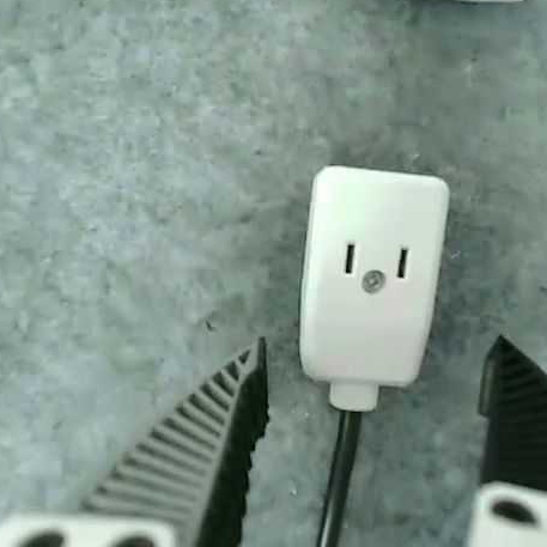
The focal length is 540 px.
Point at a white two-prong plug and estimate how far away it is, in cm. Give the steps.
Position in the image: (378, 223)
Opposite edges: (356, 410), (383, 172)
Apparent size = √((383 - 356)² + (410 - 172)²) = 240 px
Physical size ≈ 5.7 cm
Distance from the camera = focal length × physical size / apparent size = 540 × 5.7 / 240 = 12.8 cm
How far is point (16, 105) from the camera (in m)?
0.13
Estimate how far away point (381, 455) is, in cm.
14.5
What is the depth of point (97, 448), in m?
0.14
